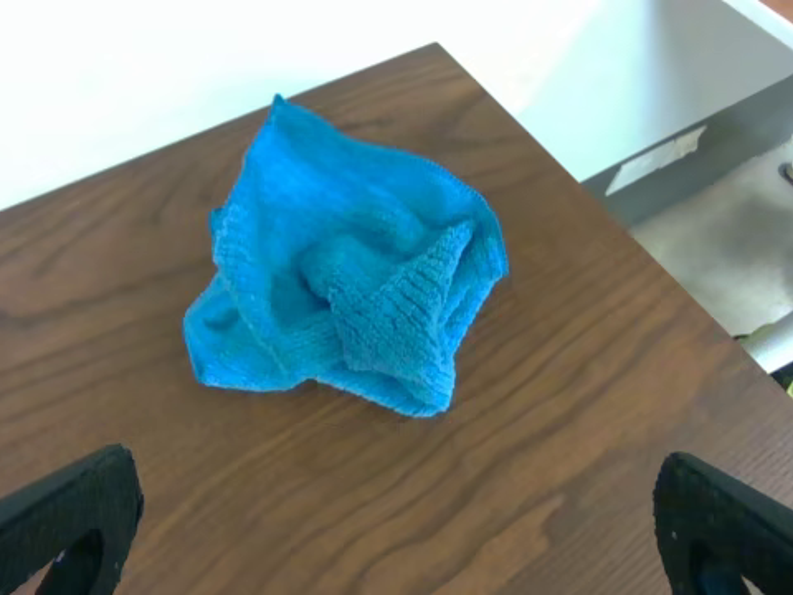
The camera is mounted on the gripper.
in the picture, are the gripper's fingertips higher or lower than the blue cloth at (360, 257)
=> lower
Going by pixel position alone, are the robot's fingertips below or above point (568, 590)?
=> above
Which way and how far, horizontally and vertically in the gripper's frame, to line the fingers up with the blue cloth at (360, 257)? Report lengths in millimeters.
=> left 18, down 31
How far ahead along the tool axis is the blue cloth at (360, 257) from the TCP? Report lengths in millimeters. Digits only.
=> 201
